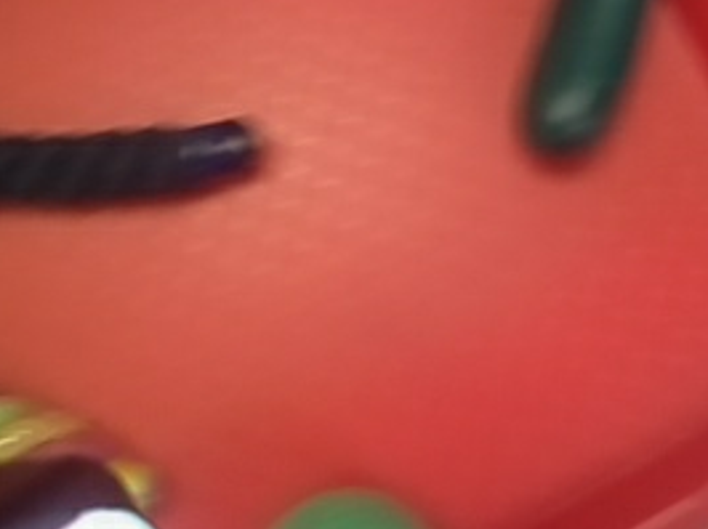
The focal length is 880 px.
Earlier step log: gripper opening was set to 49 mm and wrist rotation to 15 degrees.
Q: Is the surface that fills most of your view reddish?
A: Yes, it is reddish.
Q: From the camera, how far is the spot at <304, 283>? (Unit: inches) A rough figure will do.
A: 8 in
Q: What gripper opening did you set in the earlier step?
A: The gripper opening was set to 49 mm.
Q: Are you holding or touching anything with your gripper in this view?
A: No, nothing can be seen held or touched by the gripper.
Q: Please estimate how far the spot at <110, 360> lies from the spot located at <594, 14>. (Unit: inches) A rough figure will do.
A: 5 in
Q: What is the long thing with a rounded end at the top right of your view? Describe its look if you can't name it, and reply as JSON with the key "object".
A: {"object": "dark green, smooth, rod-like item"}
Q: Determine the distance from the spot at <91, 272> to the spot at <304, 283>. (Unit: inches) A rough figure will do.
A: 2 in
